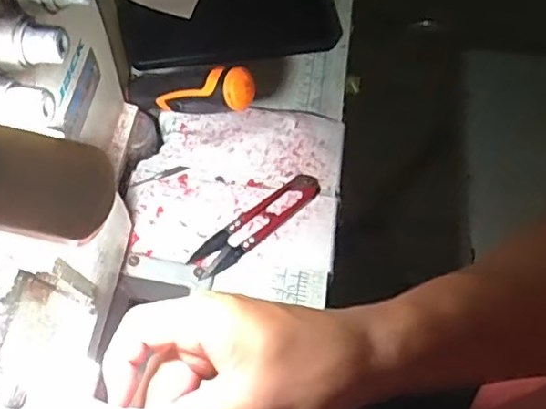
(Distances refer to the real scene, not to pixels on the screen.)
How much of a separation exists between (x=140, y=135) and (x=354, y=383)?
0.831 feet

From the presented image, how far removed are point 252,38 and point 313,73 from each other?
5.8 centimetres

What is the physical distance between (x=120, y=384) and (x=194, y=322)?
4.2cm

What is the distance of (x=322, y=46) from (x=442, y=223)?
77.1 centimetres

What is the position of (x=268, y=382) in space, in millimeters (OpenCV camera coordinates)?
(-3, 70, 244)

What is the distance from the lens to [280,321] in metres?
0.254

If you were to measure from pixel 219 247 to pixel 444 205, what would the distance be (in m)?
0.843

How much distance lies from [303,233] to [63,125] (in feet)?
0.587

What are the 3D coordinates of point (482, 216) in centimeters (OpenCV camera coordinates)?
(22.5, 1.0, 70.6)

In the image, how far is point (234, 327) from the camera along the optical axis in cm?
25.1

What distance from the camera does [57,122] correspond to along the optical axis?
314 millimetres

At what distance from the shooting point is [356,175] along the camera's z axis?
1.166 m

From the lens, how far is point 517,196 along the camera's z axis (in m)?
0.720

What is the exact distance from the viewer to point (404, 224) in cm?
121.3

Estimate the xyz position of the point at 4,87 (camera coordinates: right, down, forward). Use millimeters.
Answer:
(-106, -46, 218)

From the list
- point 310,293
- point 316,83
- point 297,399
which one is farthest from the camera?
point 316,83

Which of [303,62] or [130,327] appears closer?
[130,327]

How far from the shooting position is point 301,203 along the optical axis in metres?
0.426

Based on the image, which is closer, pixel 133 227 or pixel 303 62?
pixel 133 227

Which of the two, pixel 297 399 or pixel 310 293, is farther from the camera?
pixel 310 293

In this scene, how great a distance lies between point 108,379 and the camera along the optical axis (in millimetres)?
253

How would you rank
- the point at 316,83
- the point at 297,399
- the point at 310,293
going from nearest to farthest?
the point at 297,399 → the point at 310,293 → the point at 316,83

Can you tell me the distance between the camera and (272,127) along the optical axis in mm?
434
